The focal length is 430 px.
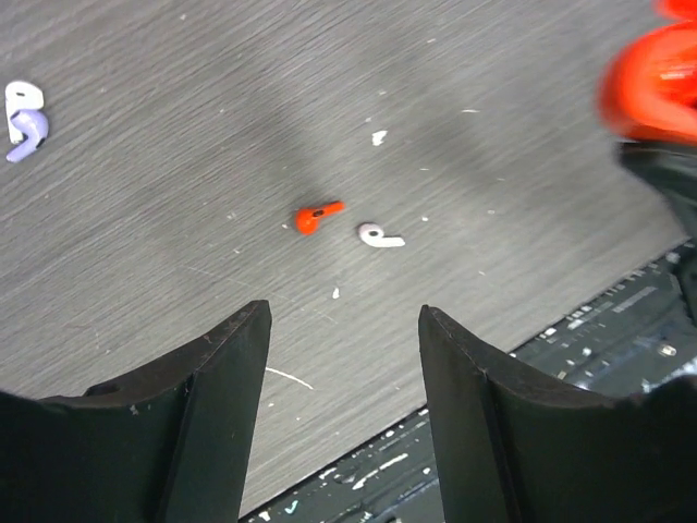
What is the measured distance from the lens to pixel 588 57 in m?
0.289

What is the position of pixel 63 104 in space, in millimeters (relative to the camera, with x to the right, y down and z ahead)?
(-159, -89, 236)

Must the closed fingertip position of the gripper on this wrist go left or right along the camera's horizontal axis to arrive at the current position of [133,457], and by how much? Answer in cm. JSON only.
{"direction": "left", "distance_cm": 2.6}

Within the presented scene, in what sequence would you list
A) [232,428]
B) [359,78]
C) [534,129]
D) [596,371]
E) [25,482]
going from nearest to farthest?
[25,482] → [232,428] → [359,78] → [534,129] → [596,371]

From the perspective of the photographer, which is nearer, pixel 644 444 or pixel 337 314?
pixel 644 444

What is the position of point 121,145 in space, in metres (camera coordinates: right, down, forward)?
(-0.132, -0.068, 0.246)

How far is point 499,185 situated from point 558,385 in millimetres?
241

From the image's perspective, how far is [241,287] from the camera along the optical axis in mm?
279

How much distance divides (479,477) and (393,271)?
220 millimetres

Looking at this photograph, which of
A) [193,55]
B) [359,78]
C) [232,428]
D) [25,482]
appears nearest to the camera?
[25,482]

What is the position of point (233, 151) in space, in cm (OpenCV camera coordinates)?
(-7.0, -6.7, 25.9)

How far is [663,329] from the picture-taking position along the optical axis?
0.354 metres

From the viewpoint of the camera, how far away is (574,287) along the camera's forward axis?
33.0cm

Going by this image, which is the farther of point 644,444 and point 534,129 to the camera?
point 534,129

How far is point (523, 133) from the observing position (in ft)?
0.960

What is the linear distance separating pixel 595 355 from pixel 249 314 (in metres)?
0.325

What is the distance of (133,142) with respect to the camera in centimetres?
24.7

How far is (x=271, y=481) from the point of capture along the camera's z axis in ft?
1.041

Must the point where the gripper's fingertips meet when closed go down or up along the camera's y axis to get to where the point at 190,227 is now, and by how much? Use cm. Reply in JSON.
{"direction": "up", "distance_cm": 3.9}

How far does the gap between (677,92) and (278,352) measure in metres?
0.257

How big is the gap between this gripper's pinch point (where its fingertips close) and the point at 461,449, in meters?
0.067

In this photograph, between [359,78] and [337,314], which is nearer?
[359,78]

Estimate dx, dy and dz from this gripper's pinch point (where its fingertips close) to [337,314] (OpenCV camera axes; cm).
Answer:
(-0.6, 1.8, 14.7)

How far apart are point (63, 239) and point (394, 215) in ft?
0.671

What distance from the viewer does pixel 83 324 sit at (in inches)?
10.42

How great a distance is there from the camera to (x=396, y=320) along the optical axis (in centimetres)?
30.7

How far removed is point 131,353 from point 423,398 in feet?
0.686
